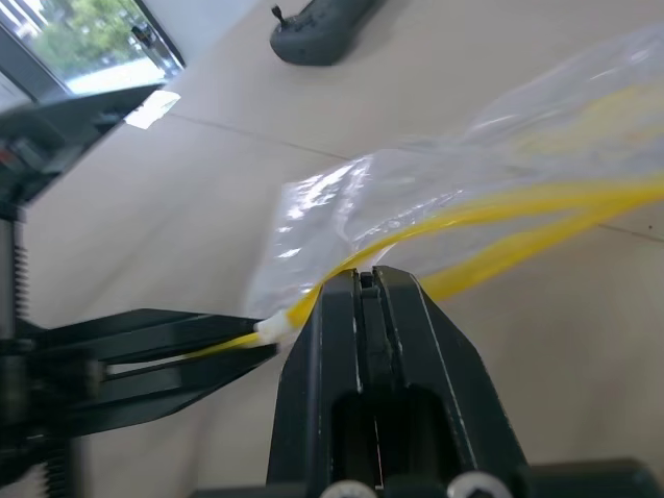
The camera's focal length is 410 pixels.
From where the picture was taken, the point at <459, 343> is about 6.6 cm away.
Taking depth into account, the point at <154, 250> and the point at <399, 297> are 30.0 cm apart.
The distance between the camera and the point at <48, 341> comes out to 13.7 cm.
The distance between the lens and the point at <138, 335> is 14.1 cm.
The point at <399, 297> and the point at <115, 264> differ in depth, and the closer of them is the point at <399, 297>.
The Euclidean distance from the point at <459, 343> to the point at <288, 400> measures 2.8 cm.
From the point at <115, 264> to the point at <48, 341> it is 22.5 cm.
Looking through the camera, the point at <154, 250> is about 33.0 cm away.
